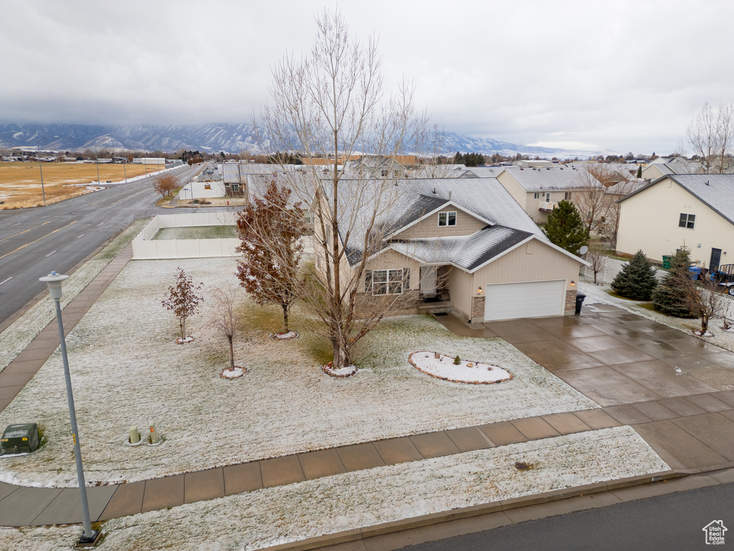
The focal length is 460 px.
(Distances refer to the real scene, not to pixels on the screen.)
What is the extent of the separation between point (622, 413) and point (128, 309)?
21.6 m

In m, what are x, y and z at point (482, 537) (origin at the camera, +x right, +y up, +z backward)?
(2.29, -5.22, -9.07)

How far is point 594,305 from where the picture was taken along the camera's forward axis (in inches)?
939

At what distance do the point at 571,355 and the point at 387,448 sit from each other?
9.56 m

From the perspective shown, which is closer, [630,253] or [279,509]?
[279,509]

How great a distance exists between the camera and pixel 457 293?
22547 mm

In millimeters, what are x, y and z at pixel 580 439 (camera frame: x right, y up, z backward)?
(5709, -4370, -12148)

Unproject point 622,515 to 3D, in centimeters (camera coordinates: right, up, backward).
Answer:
(542, -508, -965)

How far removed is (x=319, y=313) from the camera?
15883mm

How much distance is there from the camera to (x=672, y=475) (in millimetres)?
10875

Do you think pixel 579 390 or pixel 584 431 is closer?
pixel 584 431

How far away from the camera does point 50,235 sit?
41656 millimetres

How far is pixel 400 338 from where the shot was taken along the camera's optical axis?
769 inches

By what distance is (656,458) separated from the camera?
11438 millimetres

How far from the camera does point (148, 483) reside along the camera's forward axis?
10484mm

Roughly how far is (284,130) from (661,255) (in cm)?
3001

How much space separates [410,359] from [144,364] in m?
9.84

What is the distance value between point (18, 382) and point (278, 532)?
11.8m

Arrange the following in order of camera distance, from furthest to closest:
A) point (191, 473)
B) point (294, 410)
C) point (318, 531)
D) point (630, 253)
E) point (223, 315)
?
point (630, 253), point (223, 315), point (294, 410), point (191, 473), point (318, 531)

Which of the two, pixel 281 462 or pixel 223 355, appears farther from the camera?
pixel 223 355

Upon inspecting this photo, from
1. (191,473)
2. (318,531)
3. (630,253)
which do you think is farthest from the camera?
(630,253)

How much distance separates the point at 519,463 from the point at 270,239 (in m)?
11.6

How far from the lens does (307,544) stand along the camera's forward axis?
8.77 metres
